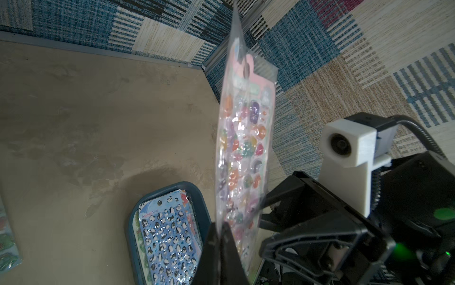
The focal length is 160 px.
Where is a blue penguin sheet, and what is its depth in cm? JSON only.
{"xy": [169, 230], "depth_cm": 32.0}
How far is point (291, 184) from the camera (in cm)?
17.9
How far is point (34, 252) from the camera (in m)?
0.22
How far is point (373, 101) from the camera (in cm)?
46.7
